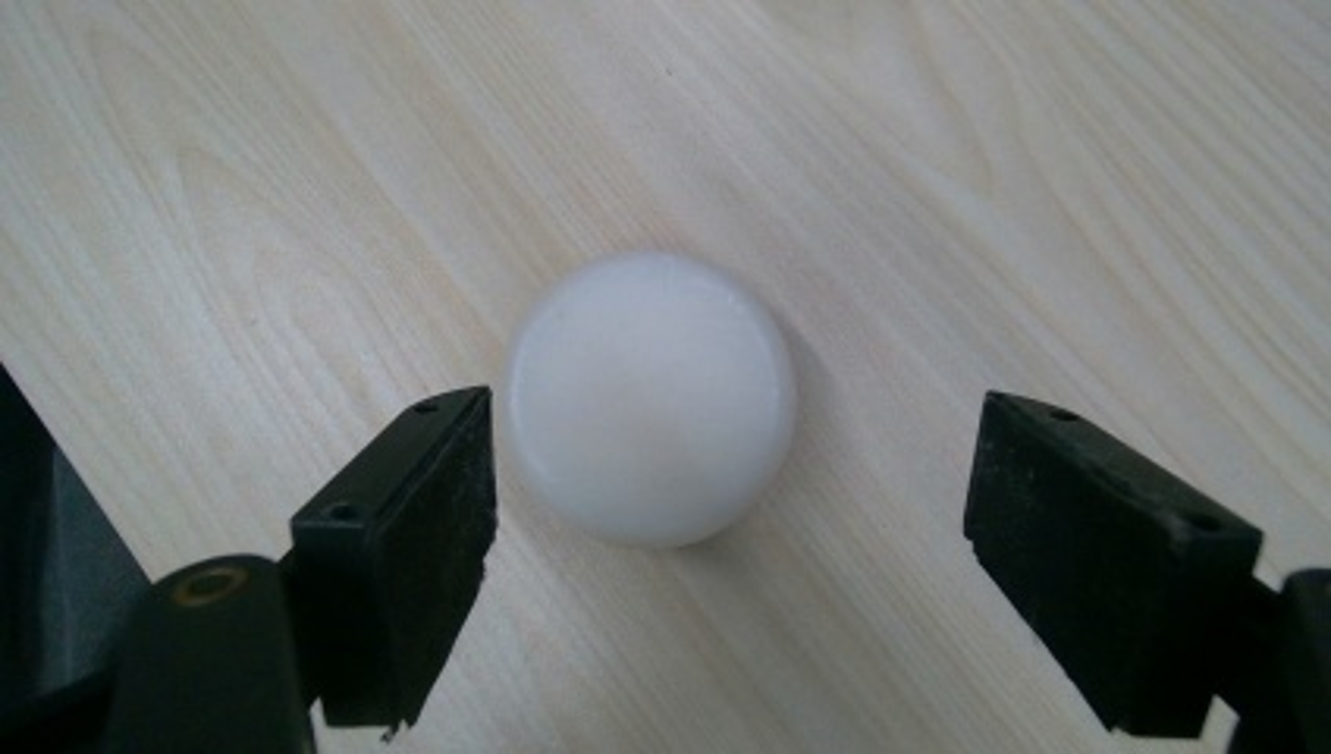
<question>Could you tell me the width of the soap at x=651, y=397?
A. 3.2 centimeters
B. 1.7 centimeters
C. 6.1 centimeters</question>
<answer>C.</answer>
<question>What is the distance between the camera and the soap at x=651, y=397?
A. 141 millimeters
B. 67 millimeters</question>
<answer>A.</answer>
